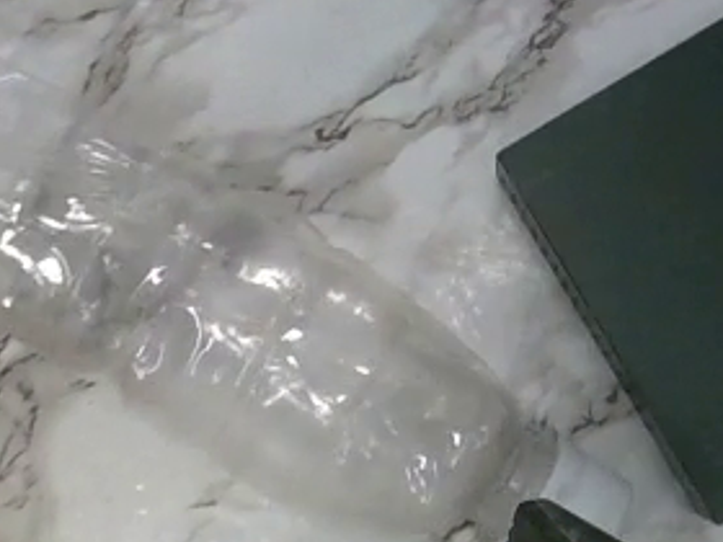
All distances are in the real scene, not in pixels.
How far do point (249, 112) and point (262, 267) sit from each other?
0.04 m

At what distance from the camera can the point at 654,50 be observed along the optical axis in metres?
0.27

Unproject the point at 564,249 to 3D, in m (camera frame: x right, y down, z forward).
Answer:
(0.046, -0.004, 0.242)

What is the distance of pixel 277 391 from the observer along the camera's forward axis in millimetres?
257

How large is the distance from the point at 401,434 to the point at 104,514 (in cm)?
9.1

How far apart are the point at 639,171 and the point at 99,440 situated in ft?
0.51

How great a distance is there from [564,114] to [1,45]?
162mm

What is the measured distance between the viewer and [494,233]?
0.27 meters

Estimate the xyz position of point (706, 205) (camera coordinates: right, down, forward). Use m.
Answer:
(0.076, -0.014, 0.239)

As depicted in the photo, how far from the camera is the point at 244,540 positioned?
26.7 centimetres

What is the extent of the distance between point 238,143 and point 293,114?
0.02m

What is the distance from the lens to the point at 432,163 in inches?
10.81

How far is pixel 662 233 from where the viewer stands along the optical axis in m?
0.24

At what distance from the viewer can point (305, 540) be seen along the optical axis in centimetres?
26.5

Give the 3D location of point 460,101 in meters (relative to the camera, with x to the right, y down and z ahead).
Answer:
(0.025, -0.043, 0.276)

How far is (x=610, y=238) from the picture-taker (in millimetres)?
241

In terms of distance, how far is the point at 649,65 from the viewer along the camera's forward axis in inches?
9.66
